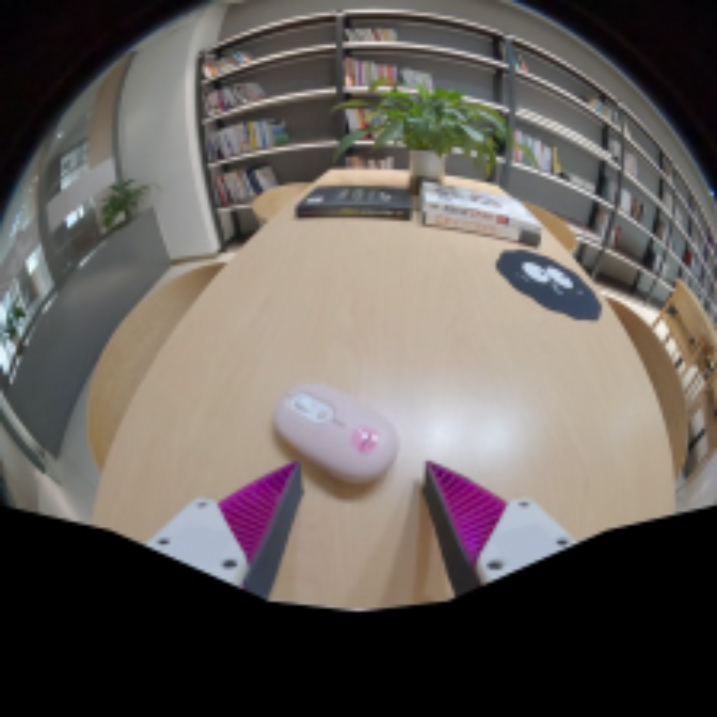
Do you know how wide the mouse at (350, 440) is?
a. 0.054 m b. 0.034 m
a

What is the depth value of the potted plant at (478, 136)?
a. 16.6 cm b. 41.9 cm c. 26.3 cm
b

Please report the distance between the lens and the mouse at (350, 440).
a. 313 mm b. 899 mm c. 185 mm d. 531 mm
c

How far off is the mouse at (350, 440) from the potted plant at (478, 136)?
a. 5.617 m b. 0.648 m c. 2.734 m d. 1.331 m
b

